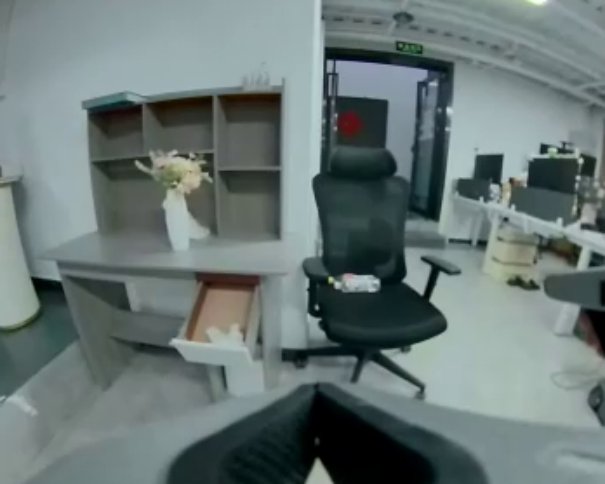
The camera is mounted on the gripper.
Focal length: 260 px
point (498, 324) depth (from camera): 1.6 metres
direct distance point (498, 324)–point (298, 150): 1.8 metres
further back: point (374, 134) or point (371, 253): point (374, 134)
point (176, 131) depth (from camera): 1.0 metres
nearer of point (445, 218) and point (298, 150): point (298, 150)
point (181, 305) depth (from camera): 1.2 metres
